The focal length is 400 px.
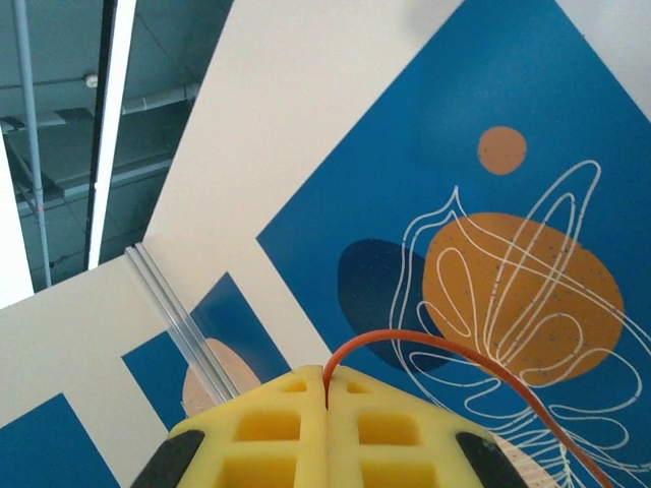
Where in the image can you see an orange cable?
(397, 334)

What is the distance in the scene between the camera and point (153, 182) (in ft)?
13.298

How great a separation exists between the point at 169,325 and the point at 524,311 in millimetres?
713

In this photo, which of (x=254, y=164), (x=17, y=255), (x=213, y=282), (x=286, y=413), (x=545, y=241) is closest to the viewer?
(x=286, y=413)

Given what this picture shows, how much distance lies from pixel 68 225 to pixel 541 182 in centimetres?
407.8

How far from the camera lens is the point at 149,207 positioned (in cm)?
441.6

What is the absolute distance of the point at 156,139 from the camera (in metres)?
3.347

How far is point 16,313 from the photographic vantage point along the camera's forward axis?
715 millimetres

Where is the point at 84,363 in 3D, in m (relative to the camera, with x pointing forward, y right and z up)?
(0.737, -0.444, -0.222)

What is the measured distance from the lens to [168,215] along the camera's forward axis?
712 mm

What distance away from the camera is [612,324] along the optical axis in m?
0.284

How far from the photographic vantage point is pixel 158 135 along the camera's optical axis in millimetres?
3315

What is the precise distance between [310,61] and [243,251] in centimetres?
30.2

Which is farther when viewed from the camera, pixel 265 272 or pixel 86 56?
pixel 86 56

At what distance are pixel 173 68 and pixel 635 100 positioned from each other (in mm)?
3194

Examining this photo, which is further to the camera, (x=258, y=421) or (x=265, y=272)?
(x=265, y=272)

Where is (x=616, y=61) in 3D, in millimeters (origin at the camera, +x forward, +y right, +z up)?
(226, 168, 104)

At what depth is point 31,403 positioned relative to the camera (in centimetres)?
67.6
